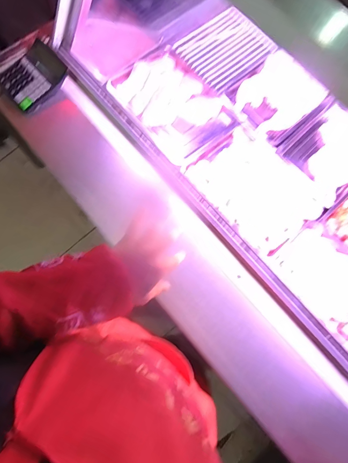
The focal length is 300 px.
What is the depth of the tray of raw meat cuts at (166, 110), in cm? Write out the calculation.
Endpoints: (137, 61), (211, 146)
True span ≈ 37.8 cm
Span in the image = √((211 − 137)² + (146 − 61)²) = 113 px
Depth = focal length × true span ÷ span in the image = 300 × 37.8 ÷ 113 = 100.4 cm
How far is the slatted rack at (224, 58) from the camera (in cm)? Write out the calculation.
Endpoints: (173, 44), (231, 99)
True span ≈ 28.2 cm
Span in the image = √((231 − 173)² + (99 − 44)²) = 80 px
Depth = focal length × true span ÷ span in the image = 300 × 28.2 ÷ 80 = 105.8 cm
